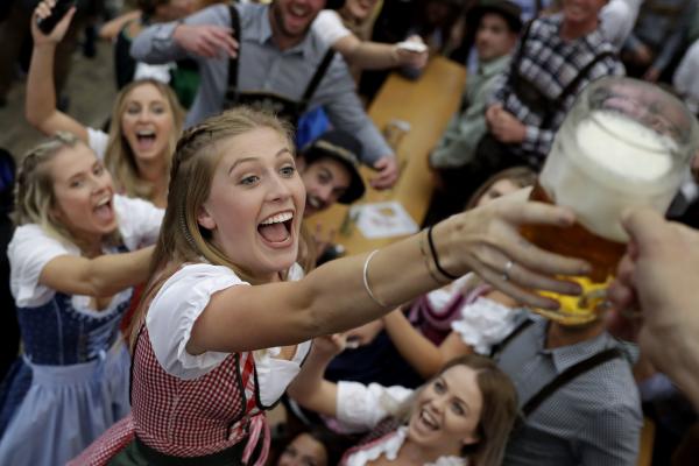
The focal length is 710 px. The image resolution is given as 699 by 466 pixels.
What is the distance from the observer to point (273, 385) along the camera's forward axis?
1.33 meters

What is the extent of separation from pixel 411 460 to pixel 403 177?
1.94 metres

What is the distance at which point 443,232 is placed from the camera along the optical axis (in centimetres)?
85

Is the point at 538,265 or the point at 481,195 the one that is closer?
the point at 538,265

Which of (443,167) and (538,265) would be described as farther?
(443,167)

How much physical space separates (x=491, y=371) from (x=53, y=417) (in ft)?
4.27

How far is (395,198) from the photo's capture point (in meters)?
3.48

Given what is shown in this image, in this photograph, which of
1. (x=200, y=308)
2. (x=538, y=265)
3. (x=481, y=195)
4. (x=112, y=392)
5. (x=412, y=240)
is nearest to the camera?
(x=538, y=265)

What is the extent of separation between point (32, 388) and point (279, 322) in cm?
151

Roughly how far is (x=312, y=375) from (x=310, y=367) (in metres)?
0.06

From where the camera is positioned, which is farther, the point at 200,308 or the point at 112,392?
the point at 112,392

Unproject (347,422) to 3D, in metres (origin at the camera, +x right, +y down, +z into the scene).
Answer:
(-0.01, 0.58, 2.16)

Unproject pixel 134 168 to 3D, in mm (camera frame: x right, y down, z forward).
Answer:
(-790, -238, 2592)

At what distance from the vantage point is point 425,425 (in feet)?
6.27

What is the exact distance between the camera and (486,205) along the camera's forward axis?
83cm

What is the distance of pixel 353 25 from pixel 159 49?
133 centimetres

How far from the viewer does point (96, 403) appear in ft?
7.22

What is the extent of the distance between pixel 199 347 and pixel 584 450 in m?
1.35

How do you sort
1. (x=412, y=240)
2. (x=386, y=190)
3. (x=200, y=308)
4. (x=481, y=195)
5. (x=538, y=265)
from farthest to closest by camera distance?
(x=386, y=190) → (x=481, y=195) → (x=200, y=308) → (x=412, y=240) → (x=538, y=265)

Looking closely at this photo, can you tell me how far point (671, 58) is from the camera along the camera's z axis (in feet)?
14.5

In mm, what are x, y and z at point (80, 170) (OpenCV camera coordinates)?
(-773, -179, 2029)

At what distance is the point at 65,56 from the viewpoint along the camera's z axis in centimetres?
405

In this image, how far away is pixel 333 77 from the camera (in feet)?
9.83
